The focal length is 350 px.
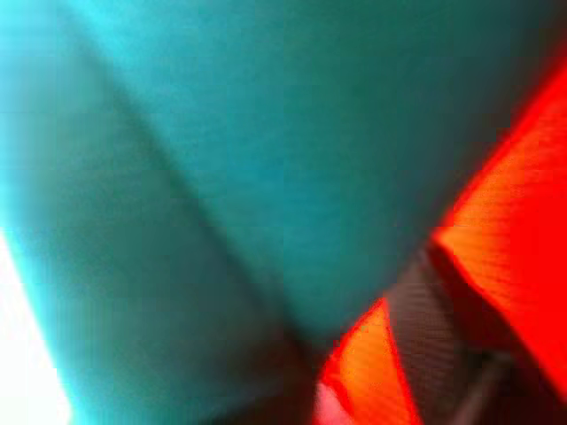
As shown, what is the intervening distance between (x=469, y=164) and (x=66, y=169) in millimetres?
75

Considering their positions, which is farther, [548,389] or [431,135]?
[431,135]

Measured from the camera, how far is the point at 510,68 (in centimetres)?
6.1

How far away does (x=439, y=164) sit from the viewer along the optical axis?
0.072 meters

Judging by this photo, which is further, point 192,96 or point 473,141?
point 473,141

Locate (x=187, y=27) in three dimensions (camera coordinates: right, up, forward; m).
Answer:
(-0.013, 0.026, 0.048)

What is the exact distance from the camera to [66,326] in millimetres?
48

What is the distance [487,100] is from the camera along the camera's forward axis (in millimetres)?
67

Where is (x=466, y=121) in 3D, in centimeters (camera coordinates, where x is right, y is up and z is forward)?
(3.8, 1.8, 7.0)

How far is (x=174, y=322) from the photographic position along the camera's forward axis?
0.051 m

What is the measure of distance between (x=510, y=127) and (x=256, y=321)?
5.5cm

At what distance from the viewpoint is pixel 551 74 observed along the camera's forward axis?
0.181ft

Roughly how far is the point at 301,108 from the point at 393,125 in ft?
0.064

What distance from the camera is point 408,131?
6.3 centimetres

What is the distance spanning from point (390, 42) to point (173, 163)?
0.038 meters

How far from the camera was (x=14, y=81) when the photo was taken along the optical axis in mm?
54

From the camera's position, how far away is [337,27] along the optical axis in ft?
0.163

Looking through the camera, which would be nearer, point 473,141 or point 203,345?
point 203,345

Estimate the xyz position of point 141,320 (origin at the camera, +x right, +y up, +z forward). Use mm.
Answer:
(-20, -16, 50)

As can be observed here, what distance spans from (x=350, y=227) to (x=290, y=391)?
0.028m
